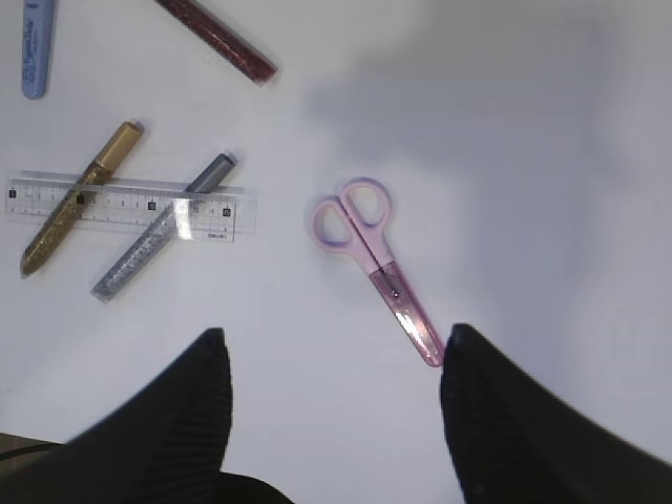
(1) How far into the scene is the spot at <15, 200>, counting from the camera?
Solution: 35.8 centimetres
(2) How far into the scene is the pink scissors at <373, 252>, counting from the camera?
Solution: 31.5 centimetres
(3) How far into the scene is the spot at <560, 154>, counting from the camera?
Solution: 29.5 centimetres
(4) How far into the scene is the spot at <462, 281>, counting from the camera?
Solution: 31.1 centimetres
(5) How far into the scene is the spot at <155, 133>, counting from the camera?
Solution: 33.9 centimetres
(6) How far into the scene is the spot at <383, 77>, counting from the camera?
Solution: 31.0 centimetres
